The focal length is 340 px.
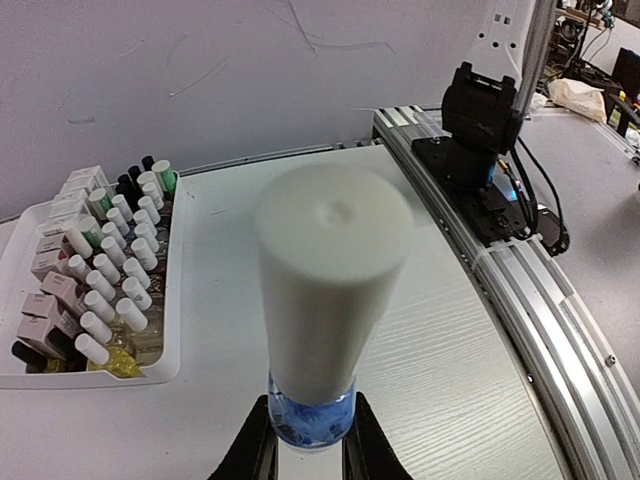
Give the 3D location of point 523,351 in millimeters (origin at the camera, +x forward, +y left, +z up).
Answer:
(264, -200, -110)

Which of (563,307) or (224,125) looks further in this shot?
(224,125)

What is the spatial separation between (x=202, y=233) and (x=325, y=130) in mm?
257

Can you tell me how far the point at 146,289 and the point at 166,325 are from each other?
42 mm

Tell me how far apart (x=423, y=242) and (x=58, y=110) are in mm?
519

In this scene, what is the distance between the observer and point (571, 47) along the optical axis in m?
2.027

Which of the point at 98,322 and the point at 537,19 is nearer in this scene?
the point at 98,322

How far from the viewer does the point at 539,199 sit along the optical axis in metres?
0.396

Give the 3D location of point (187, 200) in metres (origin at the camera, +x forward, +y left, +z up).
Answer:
(0.426, 0.162, 0.044)

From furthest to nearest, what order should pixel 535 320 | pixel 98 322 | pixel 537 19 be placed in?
pixel 537 19 → pixel 535 320 → pixel 98 322

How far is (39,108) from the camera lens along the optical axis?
35.7 cm

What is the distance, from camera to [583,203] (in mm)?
387

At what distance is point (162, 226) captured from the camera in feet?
1.122

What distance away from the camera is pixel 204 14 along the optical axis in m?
0.353

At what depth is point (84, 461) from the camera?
20.6cm

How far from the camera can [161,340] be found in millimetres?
269

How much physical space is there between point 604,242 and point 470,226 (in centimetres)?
21.1

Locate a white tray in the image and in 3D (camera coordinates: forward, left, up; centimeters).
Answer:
[170, 370], at (26.0, 12.0, -11.7)
